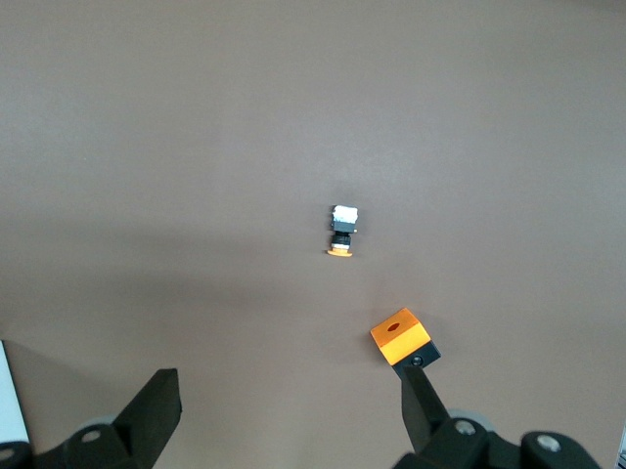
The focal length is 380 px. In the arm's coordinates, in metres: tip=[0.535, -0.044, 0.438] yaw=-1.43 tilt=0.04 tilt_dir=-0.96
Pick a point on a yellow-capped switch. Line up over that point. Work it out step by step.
Yellow-capped switch: at (401, 337)
Going straight down, the gripper lands at: (296, 245)
Offset right in the image ≈ 0.151 m
Offset up in the image ≈ -0.130 m
Image right, in the arm's axes = (cos(yaw), sin(yaw)) = (cos(-1.43), sin(-1.43)) = (0.140, -0.990)
Image up, in the arm's axes = (-sin(yaw), cos(yaw)) = (0.990, 0.140)
Move = offset right × image right + offset up × image up = 0.151 × (0.140, -0.990) + (-0.130) × (0.990, 0.140) = (-0.108, -0.168) m
Goal = tip + move = (0.535, -0.044) + (-0.108, -0.168) = (0.427, -0.212) m
Distance to move = √((-0.108)² + (-0.168)²) = 0.200 m
Lined up already (within 0.02 m)? 0.200 ≥ 0.02, so no
